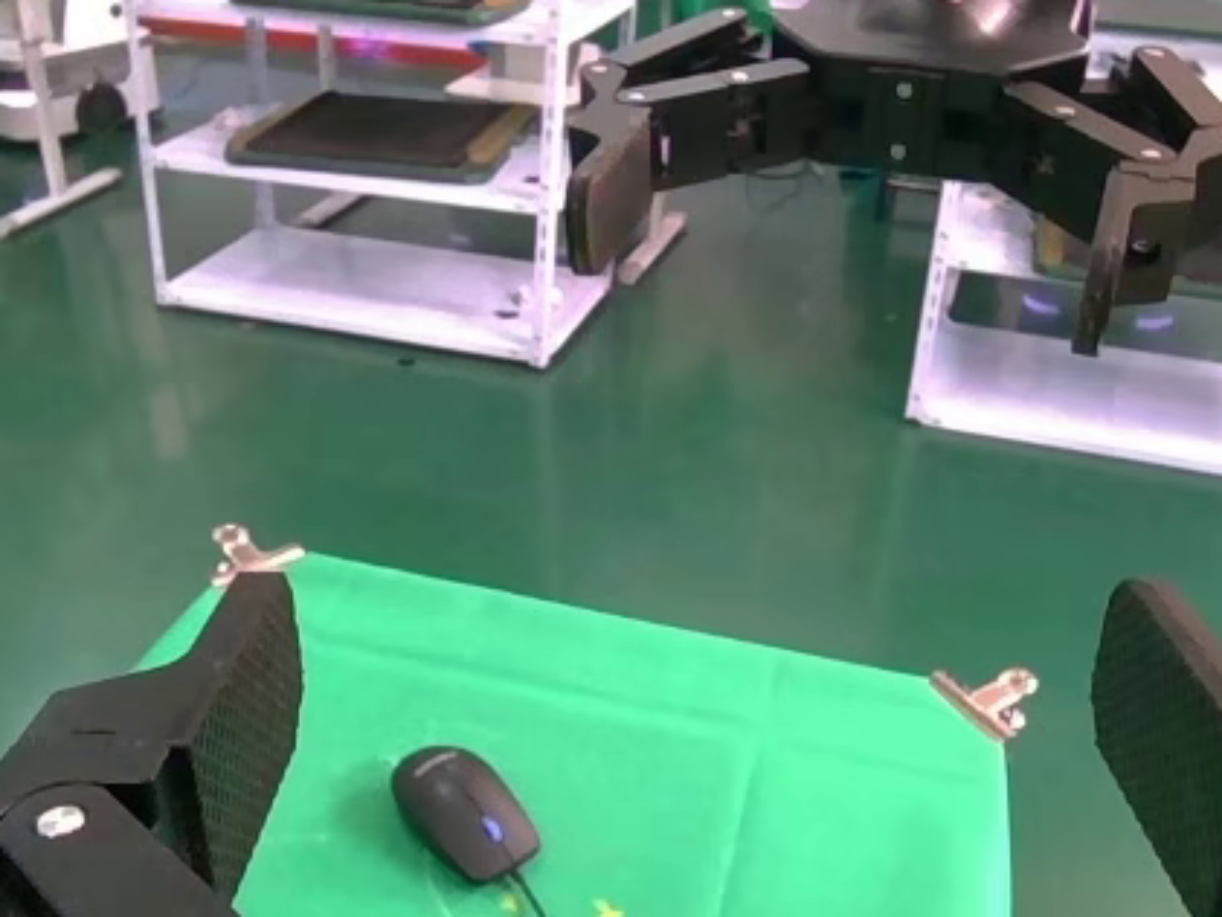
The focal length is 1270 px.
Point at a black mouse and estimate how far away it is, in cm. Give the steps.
Position in the image: (460, 811)
Endpoints: (407, 755), (518, 866)
Apparent size = sqrt((518 - 407)^2 + (866 - 755)^2) = 157 px
Physical size ≈ 9.9 cm
Distance = focal length * physical size / apparent size = 1270 * 9.9 / 157 = 80.1 cm
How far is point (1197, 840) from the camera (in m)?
0.13
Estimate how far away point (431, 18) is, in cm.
222.9
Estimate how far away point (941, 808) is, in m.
0.81
